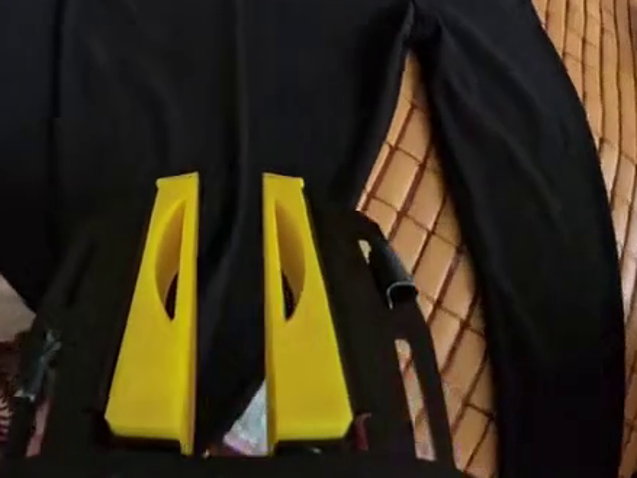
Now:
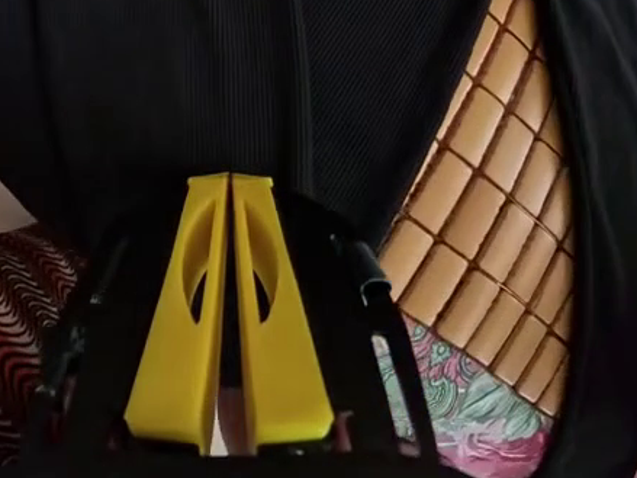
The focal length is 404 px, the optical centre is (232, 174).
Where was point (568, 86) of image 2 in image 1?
[461, 186]
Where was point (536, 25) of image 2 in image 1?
[428, 140]
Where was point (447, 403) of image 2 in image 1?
hidden
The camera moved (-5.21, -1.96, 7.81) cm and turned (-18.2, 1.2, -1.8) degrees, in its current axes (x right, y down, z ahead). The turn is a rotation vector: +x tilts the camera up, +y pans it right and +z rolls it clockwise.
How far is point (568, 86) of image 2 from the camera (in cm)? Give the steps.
Same point in image 1: (461, 186)
Lens distortion: too large to triangulate
Depth by eye ≈ 22.3 cm
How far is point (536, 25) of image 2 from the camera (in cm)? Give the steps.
Same point in image 1: (428, 140)
Lens distortion: too large to triangulate
Depth by eye ≈ 23.1 cm
